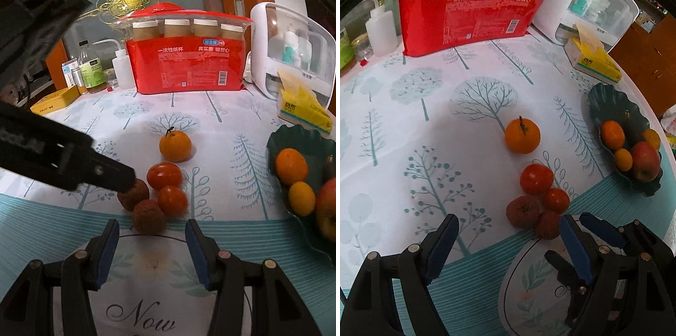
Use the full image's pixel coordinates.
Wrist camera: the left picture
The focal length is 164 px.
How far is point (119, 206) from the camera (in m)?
0.174
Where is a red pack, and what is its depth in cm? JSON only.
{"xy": [188, 65], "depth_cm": 29.4}
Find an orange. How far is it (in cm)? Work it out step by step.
Position in the image: (174, 145)
Opposite edges: (161, 139), (191, 154)
Apparent size = √((191 − 161)² + (154 − 139)²) = 34 px
Physical size ≈ 4.1 cm
Depth = focal length × physical size ÷ apparent size = 164 × 4.1 ÷ 34 = 19.8 cm
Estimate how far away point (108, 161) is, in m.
0.093
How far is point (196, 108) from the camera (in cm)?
29.2
